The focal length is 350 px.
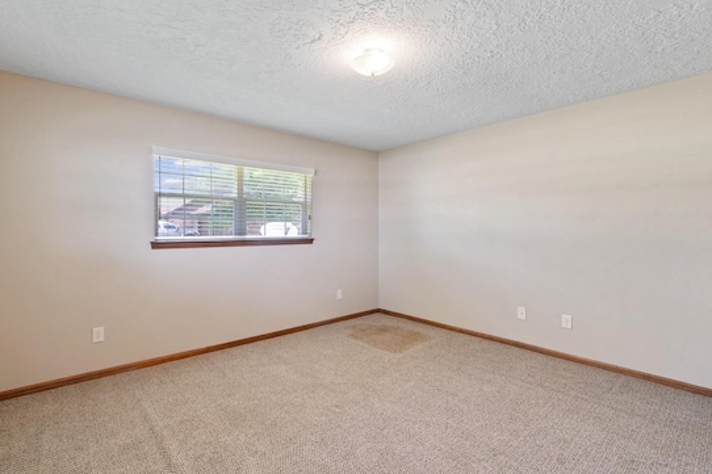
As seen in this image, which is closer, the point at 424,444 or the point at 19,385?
the point at 424,444

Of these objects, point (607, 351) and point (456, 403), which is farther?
point (607, 351)

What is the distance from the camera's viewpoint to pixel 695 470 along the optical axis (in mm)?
1838

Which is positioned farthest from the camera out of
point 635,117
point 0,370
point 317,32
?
point 635,117

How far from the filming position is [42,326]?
2524mm

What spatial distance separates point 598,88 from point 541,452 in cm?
268

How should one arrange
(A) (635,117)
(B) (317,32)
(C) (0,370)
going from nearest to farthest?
(B) (317,32) < (C) (0,370) < (A) (635,117)

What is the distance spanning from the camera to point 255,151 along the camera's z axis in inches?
145

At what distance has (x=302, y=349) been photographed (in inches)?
137

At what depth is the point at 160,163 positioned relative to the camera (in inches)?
120

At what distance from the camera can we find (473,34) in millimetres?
1985

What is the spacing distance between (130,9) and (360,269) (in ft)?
12.1

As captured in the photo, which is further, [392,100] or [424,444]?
[392,100]

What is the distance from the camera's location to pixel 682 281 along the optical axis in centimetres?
276

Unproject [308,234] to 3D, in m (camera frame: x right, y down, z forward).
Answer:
(-0.58, -0.04, 4.19)

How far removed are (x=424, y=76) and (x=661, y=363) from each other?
9.43 feet

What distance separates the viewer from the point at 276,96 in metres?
2.85

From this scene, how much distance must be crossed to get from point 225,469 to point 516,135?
370cm

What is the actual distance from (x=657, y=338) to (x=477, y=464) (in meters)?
2.06

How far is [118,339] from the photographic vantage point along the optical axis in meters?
2.86

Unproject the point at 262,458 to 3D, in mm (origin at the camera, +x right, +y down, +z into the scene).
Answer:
(-491, 1149, 1841)

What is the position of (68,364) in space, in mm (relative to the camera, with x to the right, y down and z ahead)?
(-2206, 974, 2635)

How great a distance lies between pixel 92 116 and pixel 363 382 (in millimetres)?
3022
